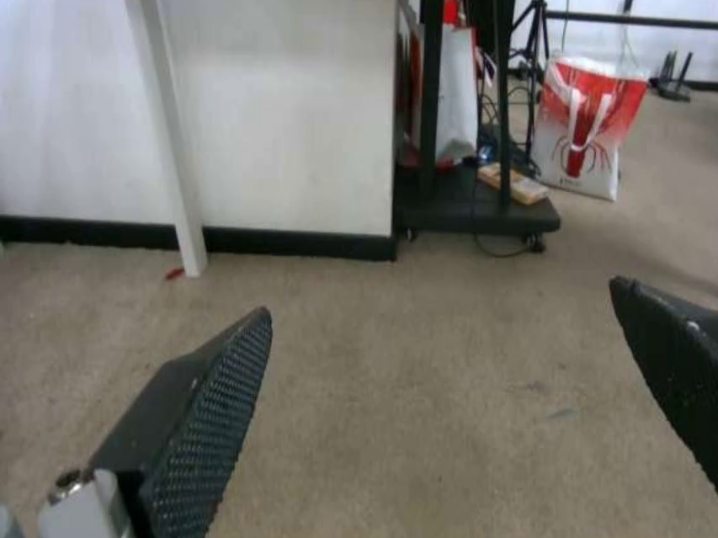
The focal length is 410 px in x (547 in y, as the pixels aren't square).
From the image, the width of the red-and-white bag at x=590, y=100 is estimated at 0.25 m.
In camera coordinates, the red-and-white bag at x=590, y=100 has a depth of 1.20 m.
